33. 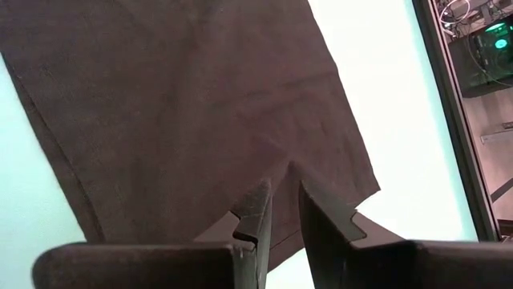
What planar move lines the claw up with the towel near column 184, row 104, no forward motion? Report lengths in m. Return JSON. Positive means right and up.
{"right_m": -0.060, "up_m": 0.021}

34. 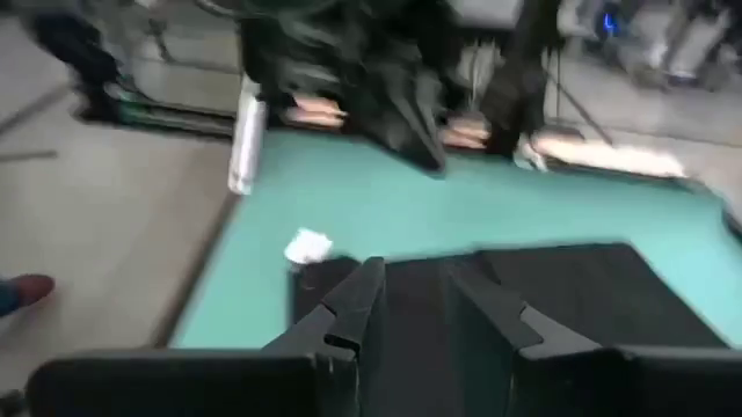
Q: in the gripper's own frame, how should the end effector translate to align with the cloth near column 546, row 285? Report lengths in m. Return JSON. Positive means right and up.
{"right_m": 0.178, "up_m": -0.168}

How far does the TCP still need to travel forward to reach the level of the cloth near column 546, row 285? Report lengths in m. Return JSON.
{"estimate_m": 0.263}

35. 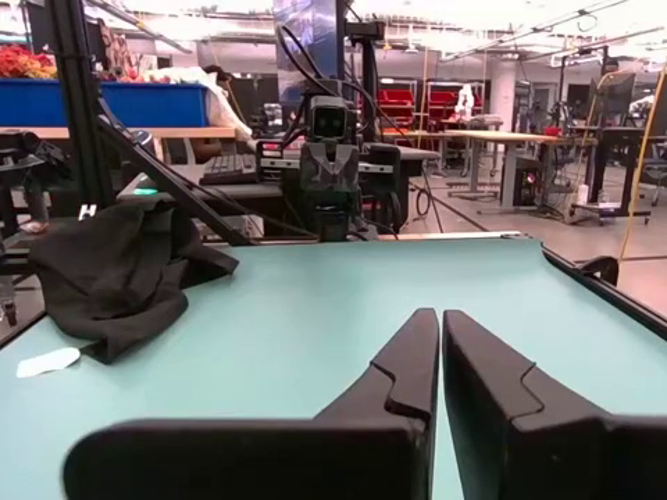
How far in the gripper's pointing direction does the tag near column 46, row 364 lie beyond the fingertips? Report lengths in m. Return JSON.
{"estimate_m": 0.243}

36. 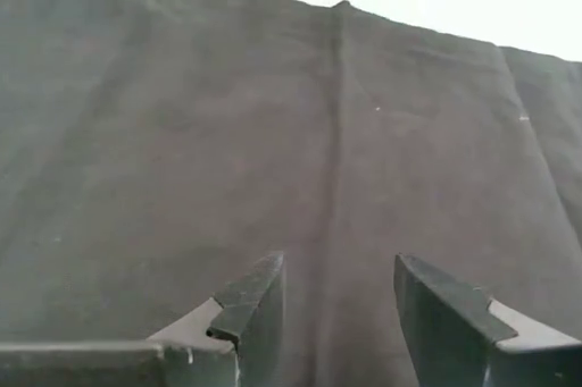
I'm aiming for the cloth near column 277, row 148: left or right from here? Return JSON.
{"estimate": "left"}

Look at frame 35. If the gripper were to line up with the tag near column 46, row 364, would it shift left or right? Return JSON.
{"estimate": "left"}

